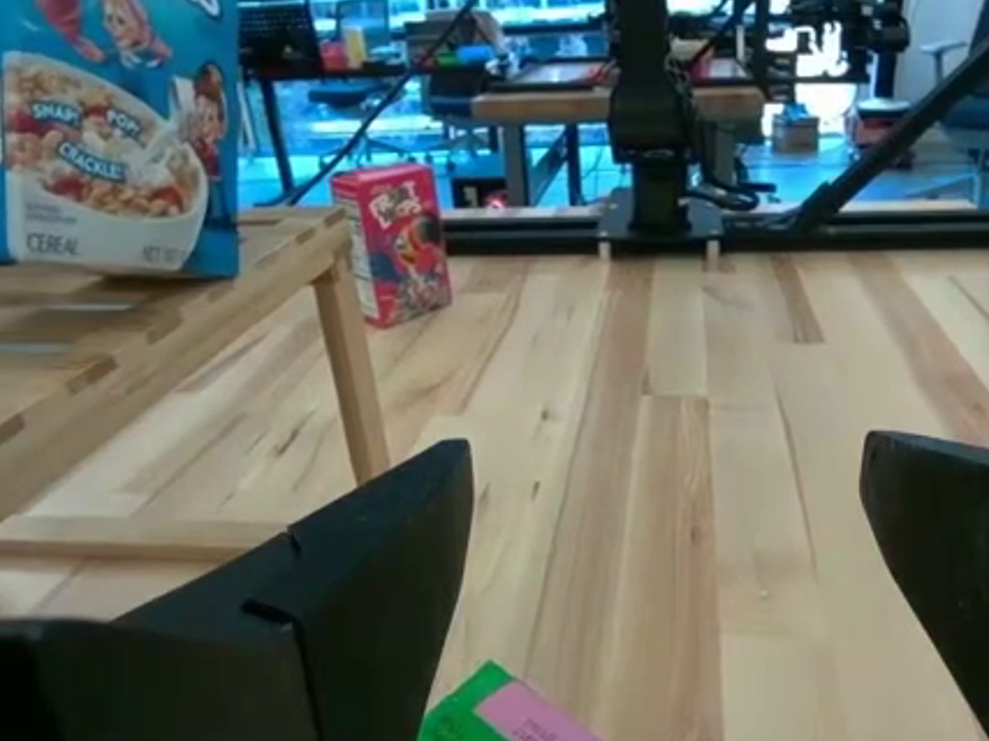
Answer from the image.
<question>find the forward offset of the pink label located at <513, 712> from the fingertips along the gripper's axis
Use a full sentence.</question>
<answer>Along the gripper's pointing direction, the pink label located at <513, 712> lies ahead of the fingertips by 1.7 cm.</answer>
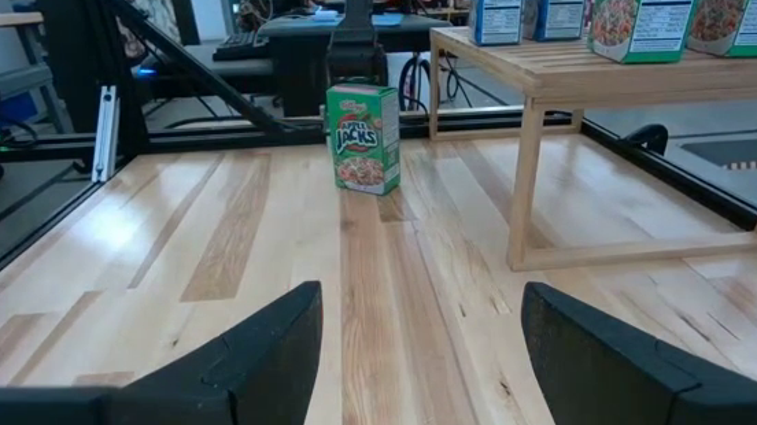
<question>find the forward offset of the blue box located at <495, 8> from the fingertips along the gripper's axis
Use a full sentence.</question>
<answer>Along the gripper's pointing direction, the blue box located at <495, 8> lies ahead of the fingertips by 38.2 cm.</answer>
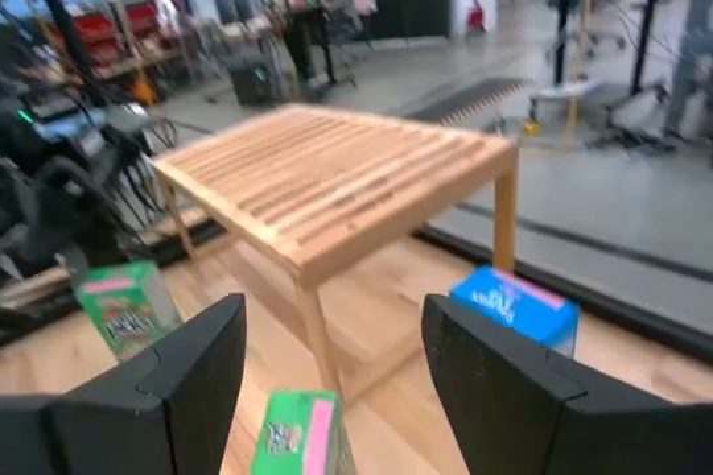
<question>find the forward offset of the green cereal box located at <301, 443> from the fingertips along the gripper's axis
Use a full sentence.</question>
<answer>Along the gripper's pointing direction, the green cereal box located at <301, 443> lies ahead of the fingertips by 8.7 cm.</answer>
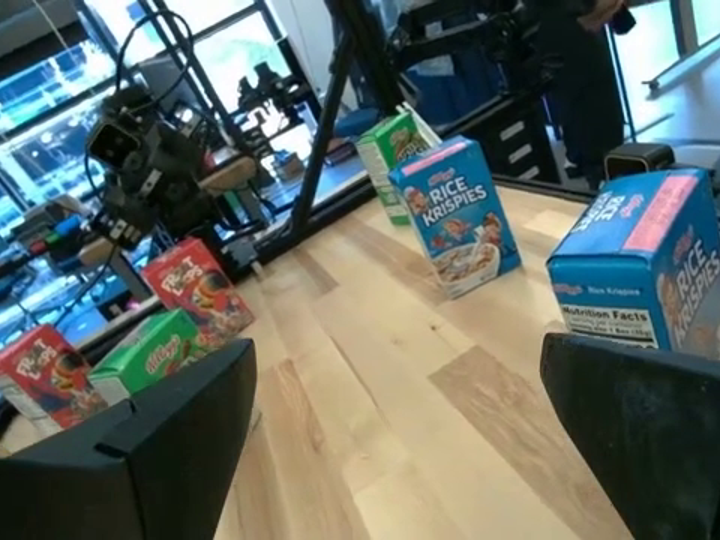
<question>find the forward offset of the green cereal box located at <159, 347> from the fingertips along the gripper's axis
Use a full sentence.</question>
<answer>Along the gripper's pointing direction, the green cereal box located at <159, 347> lies ahead of the fingertips by 27.0 cm.</answer>
